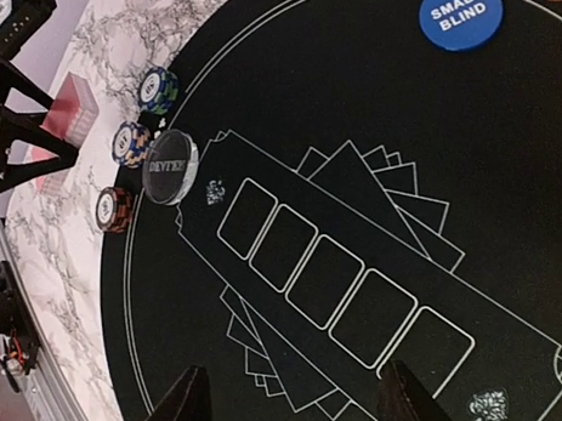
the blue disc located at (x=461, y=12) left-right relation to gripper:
Right.
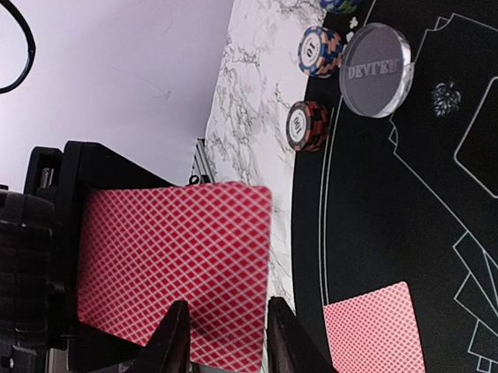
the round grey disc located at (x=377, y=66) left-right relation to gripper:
Right.
